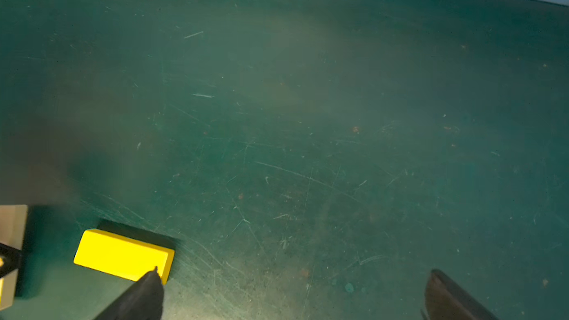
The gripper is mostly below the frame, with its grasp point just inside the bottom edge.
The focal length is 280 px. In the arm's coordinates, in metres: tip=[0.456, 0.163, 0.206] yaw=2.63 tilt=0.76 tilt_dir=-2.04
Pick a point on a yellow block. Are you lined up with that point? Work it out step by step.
Yellow block: at (110, 253)
Where the gripper would land if lowered vertically: (297, 254)
Error right in the image ≈ -0.183 m
Error up in the image ≈ -0.001 m
Image right, in the arm's axes = (cos(yaw), sin(yaw)) = (cos(2.63), sin(2.63)) = (-0.872, 0.490)
Image up, in the arm's axes = (-sin(yaw), cos(yaw)) = (-0.490, -0.872)
Move = error right × image right + error up × image up = -0.183 × (-0.872, 0.490) + (-0.001) × (-0.490, -0.872) = (0.160, -0.089) m
Goal = tip + move = (0.456, 0.163) + (0.160, -0.089) = (0.616, 0.074) m
Distance to move = √(0.160² + (-0.089)²) = 0.183 m
Lined up (within 0.02 m)? 0.183 ≥ 0.02, so no
